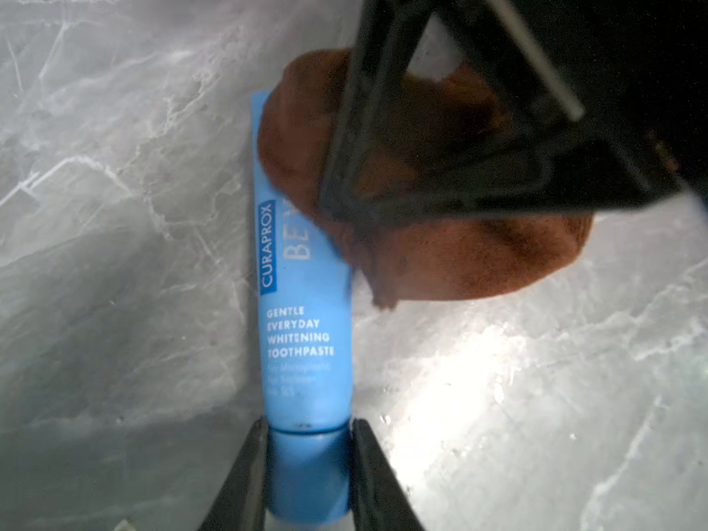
What is the depth value of pixel (x=104, y=239)?
Options: 53.0 cm | 11.1 cm | 115.8 cm | 24.2 cm
Answer:
11.1 cm
How far does the camera sit from pixel (x=313, y=210)?
Options: 9.9 cm | 21.4 cm
Answer:
9.9 cm
what is distance between pixel (x=74, y=282) and pixel (x=30, y=241)
Options: 8.0 cm | 2.6 cm | 13.9 cm | 4.5 cm
Answer:
2.6 cm
Would pixel (x=74, y=282) be more than 6 cm from the camera in this shot?
Options: Yes | No
Answer:
Yes
What distance is there between pixel (x=104, y=239) and pixel (x=408, y=398)?
Options: 13.5 cm | 7.6 cm
Answer:
13.5 cm
What's the range from the camera to pixel (x=177, y=503)?
Options: 21.5 cm | 9.8 cm
Answer:
9.8 cm
